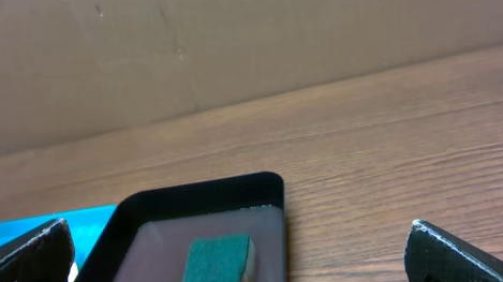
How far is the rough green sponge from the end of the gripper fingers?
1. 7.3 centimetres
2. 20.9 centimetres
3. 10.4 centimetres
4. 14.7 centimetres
2
